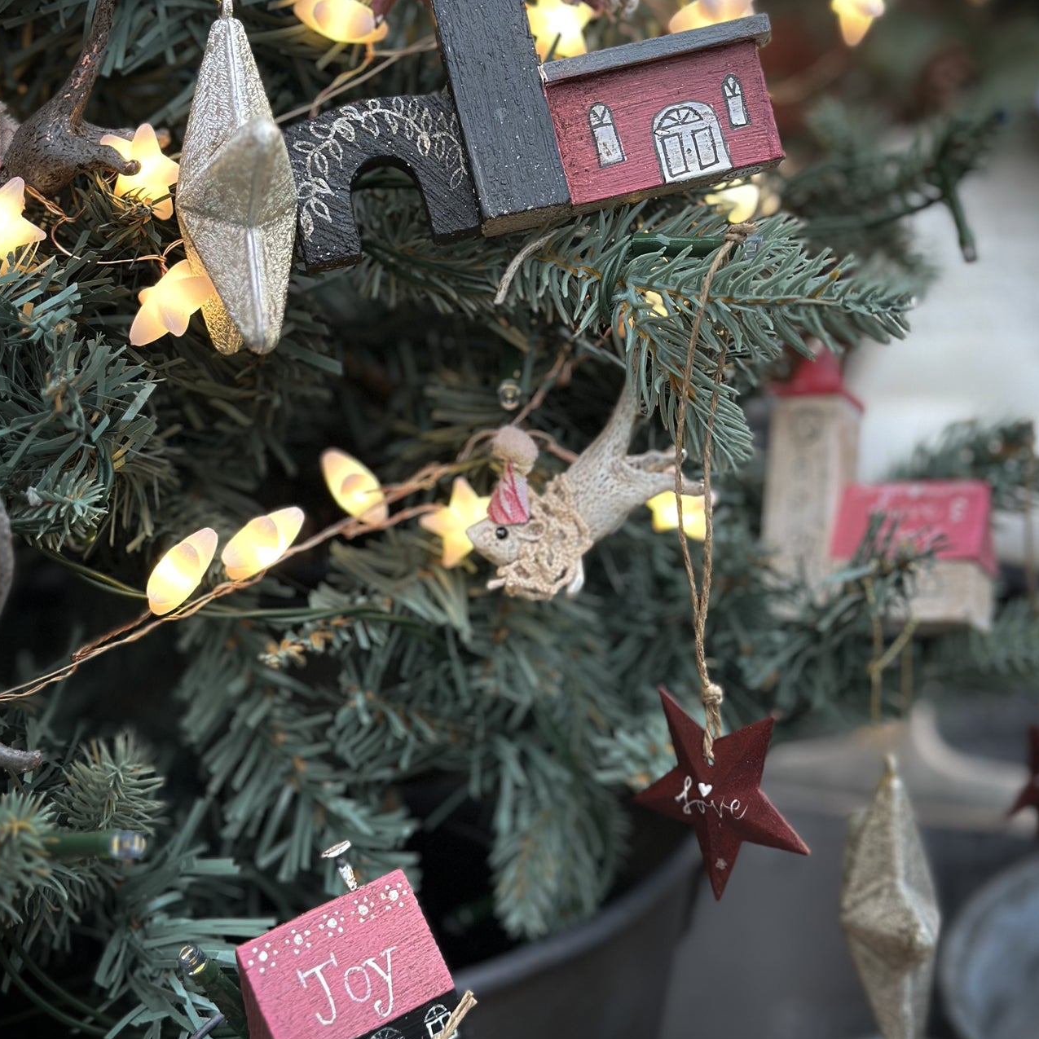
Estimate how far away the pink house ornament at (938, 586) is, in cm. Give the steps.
Edges: (831, 555), (995, 555)
True size: about 6.8 cm
Size in the image = 995 - 831 = 164 px
Focal length: about 1230 px
Distance from the camera = focal length * true size / size in the image = 1230 * 6.8 / 164 = 51.0 cm
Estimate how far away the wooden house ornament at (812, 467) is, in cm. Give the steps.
Edges: (824, 347), (806, 581)
True size: about 10.2 cm
Size in the image = sqrt((824 - 806)^2 + (581 - 347)^2) = 235 px
Distance from the camera = focal length * true size / size in the image = 1230 * 10.2 / 235 = 53.4 cm
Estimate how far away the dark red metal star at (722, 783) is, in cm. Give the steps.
Edges: (660, 690), (807, 854)
True size: about 6.4 cm
Size in the image = sqrt((807 - 660)^2 + (854 - 690)^2) = 220 px
Distance from the camera = focal length * true size / size in the image = 1230 * 6.4 / 220 = 35.8 cm
